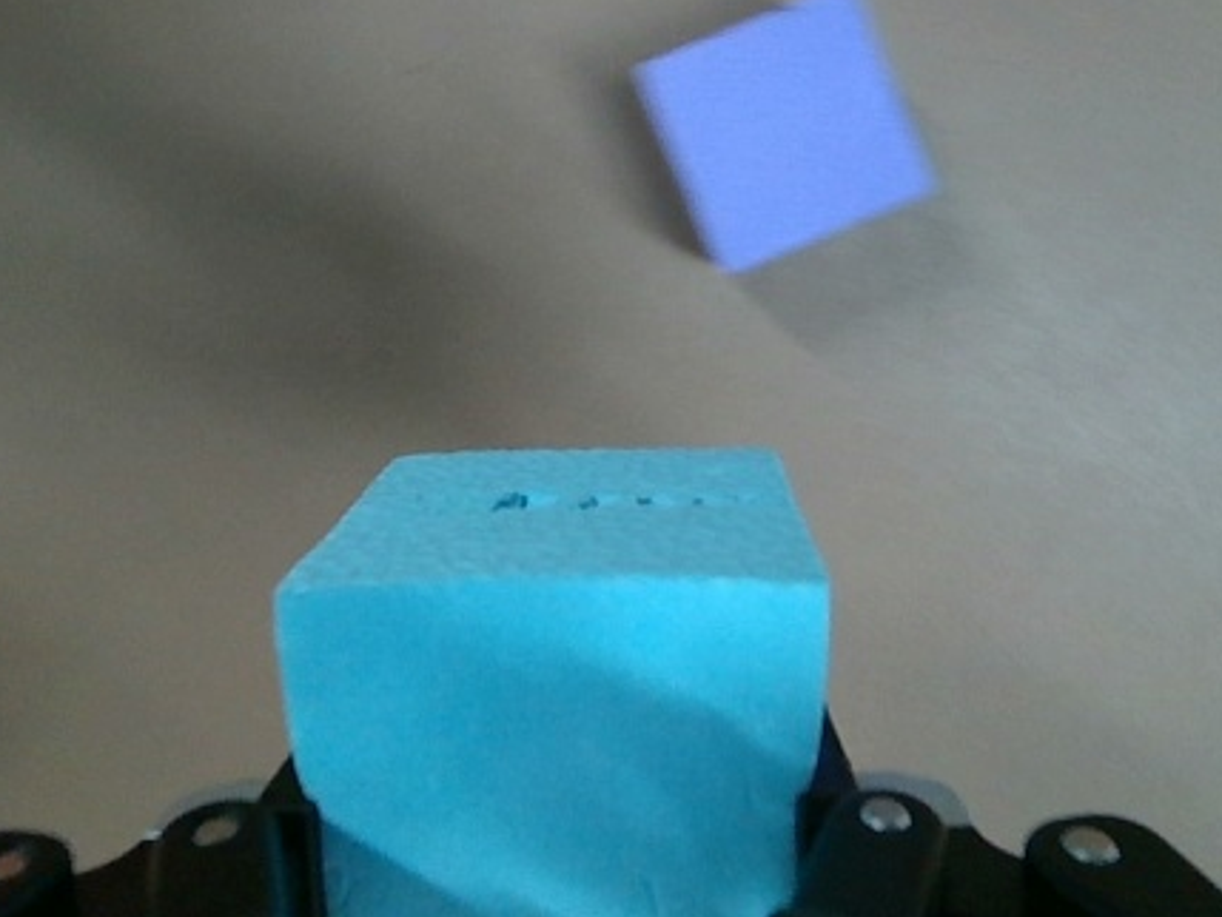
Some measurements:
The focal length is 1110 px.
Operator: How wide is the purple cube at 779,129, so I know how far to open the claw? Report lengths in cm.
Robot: 6.3 cm
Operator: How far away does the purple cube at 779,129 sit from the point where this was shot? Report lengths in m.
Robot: 0.287 m
